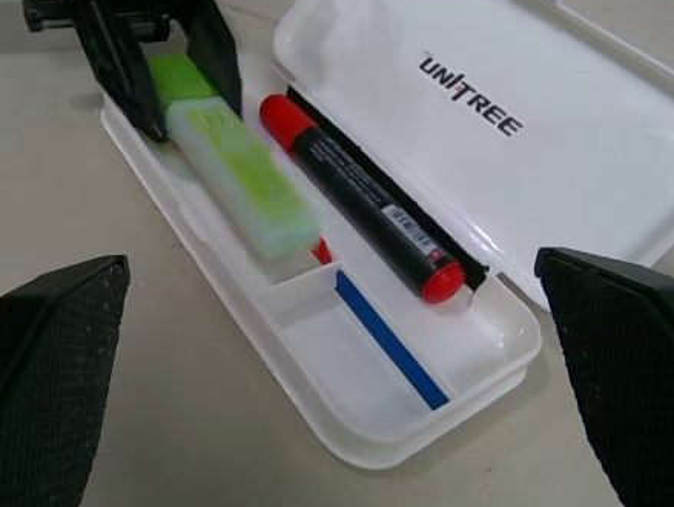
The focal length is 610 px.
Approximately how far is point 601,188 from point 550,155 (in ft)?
0.069

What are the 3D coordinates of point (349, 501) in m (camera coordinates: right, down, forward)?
(0.003, 0.070, 0.175)

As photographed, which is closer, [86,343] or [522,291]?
[86,343]

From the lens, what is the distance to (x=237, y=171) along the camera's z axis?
217mm

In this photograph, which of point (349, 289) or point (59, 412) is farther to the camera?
point (349, 289)

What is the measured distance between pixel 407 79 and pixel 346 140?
37mm

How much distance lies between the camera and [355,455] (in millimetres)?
176

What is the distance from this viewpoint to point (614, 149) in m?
0.217

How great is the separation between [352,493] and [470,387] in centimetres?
5.5

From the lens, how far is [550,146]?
22.7cm

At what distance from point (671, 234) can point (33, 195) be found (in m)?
0.225

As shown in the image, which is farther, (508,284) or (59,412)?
(508,284)

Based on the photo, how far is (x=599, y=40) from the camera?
219mm

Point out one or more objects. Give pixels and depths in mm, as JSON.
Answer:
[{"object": "pencil case", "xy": [332, 389], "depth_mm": 191}, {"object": "red marker", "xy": [360, 197], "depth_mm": 239}]

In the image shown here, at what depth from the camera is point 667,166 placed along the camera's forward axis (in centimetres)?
20.9

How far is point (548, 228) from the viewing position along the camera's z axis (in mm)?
226

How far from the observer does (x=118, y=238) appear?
218 millimetres

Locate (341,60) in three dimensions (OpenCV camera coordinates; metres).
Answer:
(0.002, -0.087, 0.270)
